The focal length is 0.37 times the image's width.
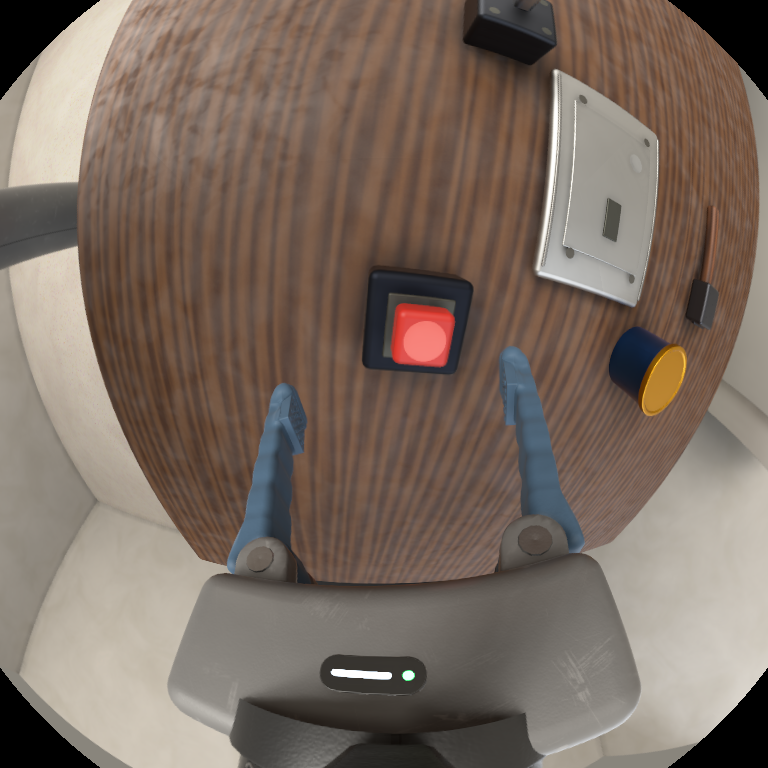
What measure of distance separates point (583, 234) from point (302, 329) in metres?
0.32

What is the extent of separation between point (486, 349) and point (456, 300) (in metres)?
0.10

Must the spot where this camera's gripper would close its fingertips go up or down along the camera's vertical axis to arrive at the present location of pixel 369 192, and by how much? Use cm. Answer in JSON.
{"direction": "up", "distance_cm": 17.5}

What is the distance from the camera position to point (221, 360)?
294mm

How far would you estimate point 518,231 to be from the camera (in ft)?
0.79

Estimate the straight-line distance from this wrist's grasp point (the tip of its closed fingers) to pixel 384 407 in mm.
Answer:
160

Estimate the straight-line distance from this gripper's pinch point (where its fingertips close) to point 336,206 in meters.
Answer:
0.18

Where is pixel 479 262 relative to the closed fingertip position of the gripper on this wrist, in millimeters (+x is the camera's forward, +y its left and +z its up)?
(80, -86, 122)

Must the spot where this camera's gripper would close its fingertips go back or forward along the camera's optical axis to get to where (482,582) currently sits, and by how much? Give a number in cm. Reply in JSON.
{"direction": "back", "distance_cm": 13.1}

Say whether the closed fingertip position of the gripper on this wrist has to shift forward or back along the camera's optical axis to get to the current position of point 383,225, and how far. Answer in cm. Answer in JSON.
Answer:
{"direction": "forward", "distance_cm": 6.1}

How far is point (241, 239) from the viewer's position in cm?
23.3

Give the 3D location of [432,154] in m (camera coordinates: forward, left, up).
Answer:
(0.203, -0.045, 0.211)

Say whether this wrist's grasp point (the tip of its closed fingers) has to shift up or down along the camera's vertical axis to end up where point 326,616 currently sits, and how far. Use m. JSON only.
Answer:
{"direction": "down", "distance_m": 0.045}

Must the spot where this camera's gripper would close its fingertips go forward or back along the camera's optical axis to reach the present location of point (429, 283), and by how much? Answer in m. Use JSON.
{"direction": "forward", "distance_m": 0.042}

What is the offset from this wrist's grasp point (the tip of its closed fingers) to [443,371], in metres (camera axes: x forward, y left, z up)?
(0.082, -0.046, 0.013)

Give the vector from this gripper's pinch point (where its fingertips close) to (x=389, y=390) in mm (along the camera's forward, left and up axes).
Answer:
(147, 2, -6)

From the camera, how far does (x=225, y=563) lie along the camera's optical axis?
55.4 cm

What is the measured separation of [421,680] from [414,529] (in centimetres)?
48.9

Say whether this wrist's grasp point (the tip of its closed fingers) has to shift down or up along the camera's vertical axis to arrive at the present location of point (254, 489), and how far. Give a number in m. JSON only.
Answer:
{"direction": "down", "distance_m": 0.040}

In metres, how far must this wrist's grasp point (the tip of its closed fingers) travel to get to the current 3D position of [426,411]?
0.17
